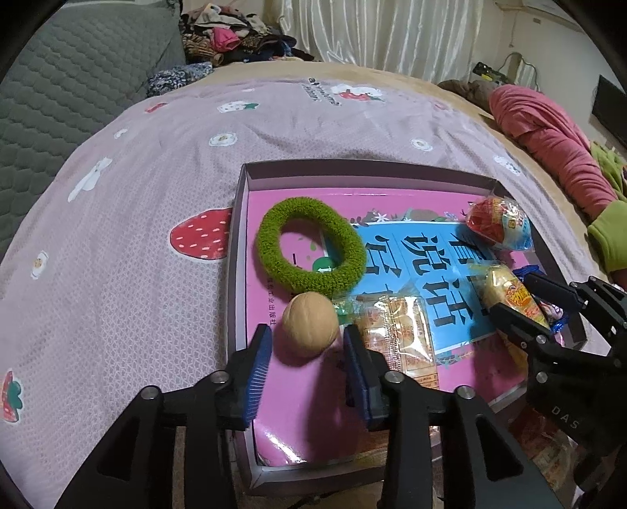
(1) How wide must the gripper open to fit around the round tan walnut at pixel (x=310, y=323)? Answer in centimeters. Tell me briefly.
Solution: 2.9 cm or so.
(2) The mauve strawberry-print bedspread at pixel (x=157, y=176) or the round tan walnut at pixel (x=310, y=323): which one is nearer the camera? Tell me briefly.
Solution: It looks like the round tan walnut is nearer.
